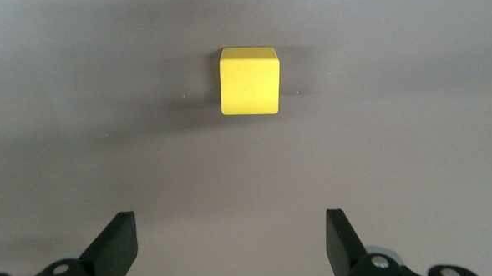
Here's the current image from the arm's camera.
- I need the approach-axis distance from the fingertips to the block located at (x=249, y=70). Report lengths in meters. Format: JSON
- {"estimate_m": 0.11}
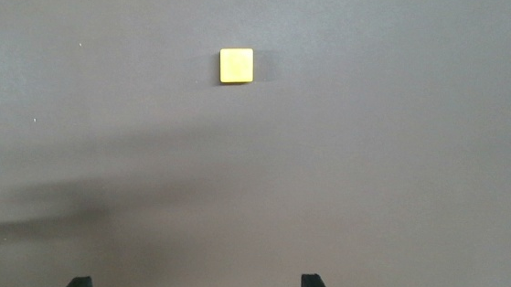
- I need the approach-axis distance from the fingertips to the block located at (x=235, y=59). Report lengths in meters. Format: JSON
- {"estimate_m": 0.40}
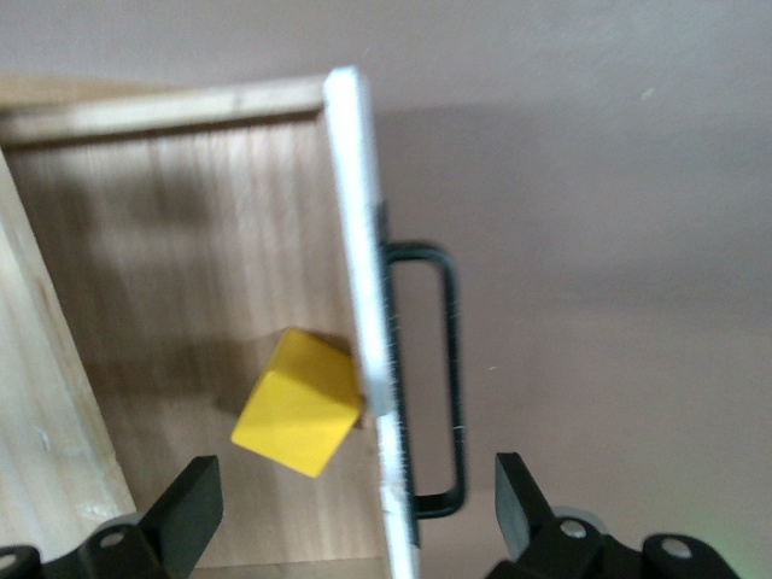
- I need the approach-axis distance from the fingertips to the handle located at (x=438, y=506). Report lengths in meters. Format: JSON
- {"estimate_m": 0.10}
